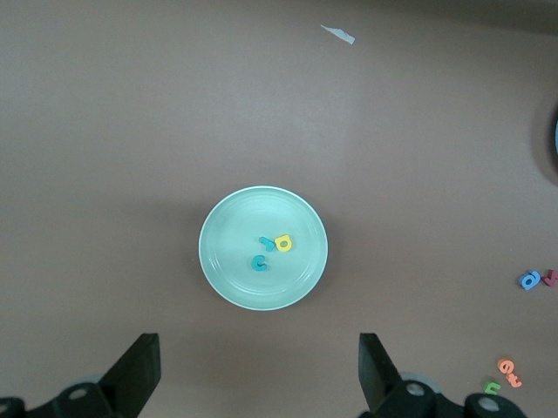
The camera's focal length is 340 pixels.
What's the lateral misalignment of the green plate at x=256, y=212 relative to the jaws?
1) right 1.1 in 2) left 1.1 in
2
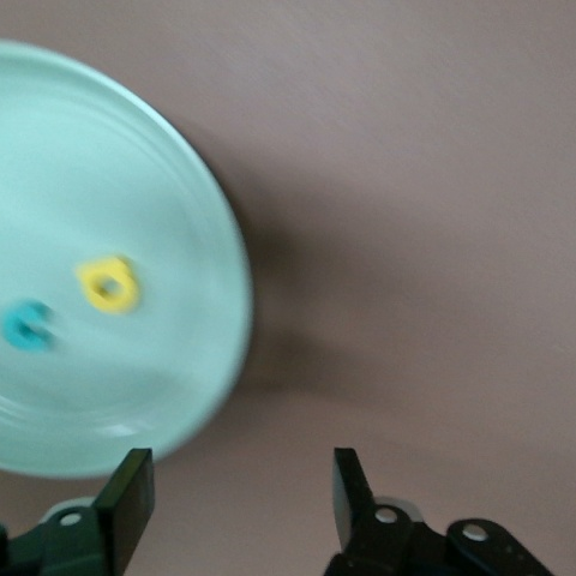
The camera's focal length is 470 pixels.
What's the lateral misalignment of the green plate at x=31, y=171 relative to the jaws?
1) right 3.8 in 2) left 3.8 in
2
